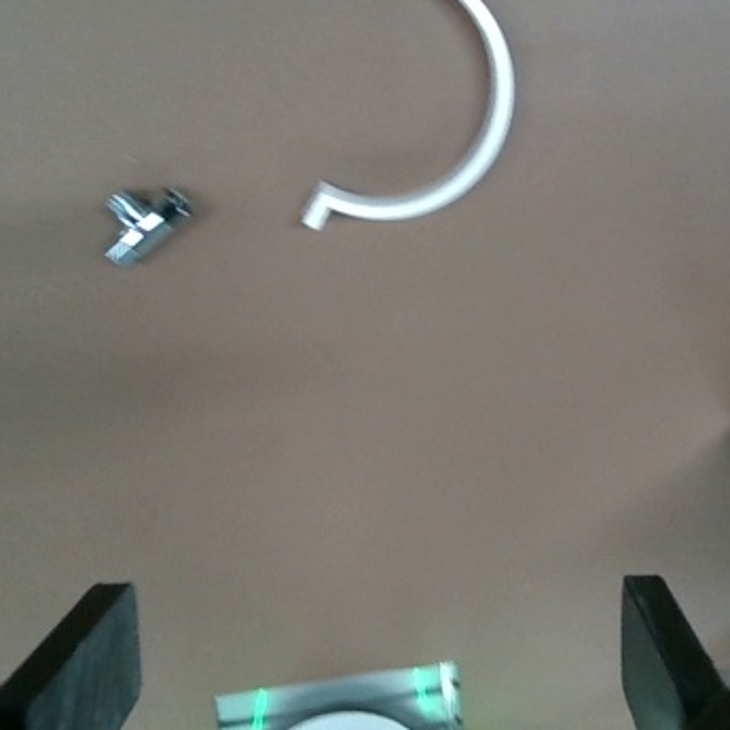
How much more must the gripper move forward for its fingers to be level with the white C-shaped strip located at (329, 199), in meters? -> 0.370
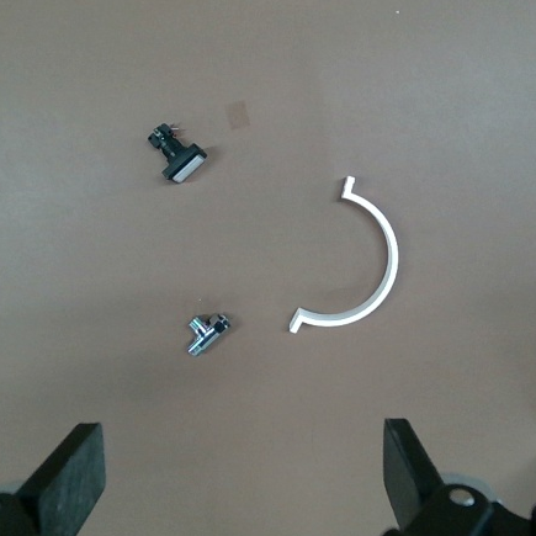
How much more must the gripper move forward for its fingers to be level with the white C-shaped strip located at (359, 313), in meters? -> 0.401
